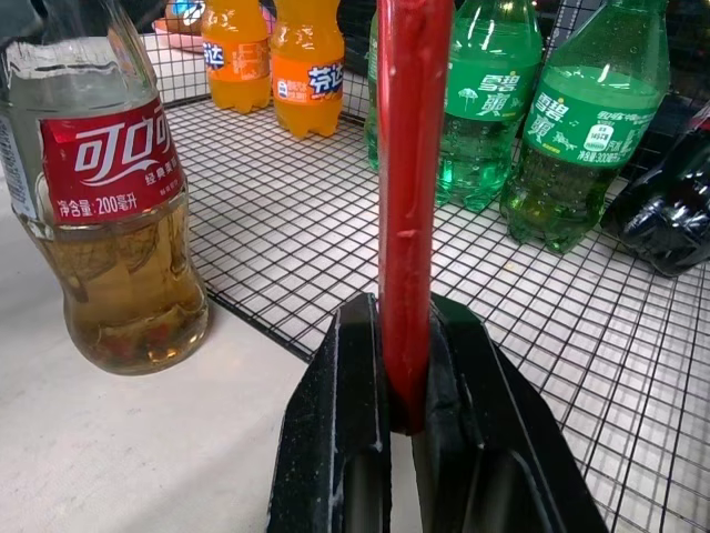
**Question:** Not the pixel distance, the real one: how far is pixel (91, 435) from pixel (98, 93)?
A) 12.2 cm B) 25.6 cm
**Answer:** A) 12.2 cm

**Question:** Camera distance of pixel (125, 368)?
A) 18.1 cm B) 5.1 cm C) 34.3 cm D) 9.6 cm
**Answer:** A) 18.1 cm

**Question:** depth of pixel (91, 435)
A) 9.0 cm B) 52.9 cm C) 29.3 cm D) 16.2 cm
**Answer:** D) 16.2 cm

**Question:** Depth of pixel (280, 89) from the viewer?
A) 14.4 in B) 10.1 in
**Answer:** A) 14.4 in

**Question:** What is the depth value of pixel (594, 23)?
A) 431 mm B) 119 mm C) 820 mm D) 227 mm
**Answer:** D) 227 mm

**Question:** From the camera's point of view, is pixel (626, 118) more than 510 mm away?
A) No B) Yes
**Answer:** A) No

